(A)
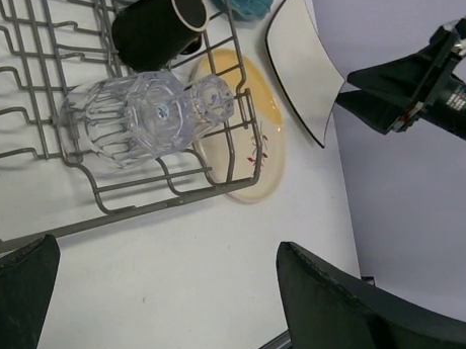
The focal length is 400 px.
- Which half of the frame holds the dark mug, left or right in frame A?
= left
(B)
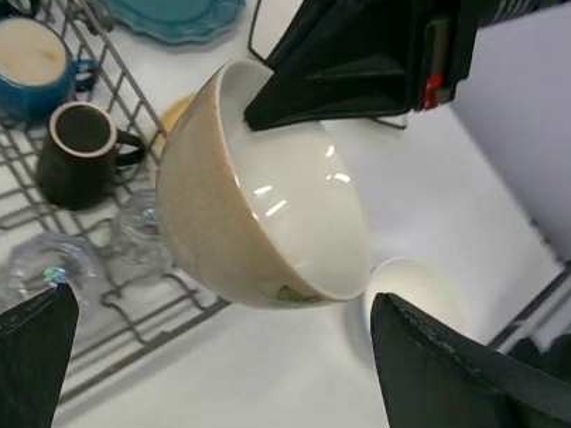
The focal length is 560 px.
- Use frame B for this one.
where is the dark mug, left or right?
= left
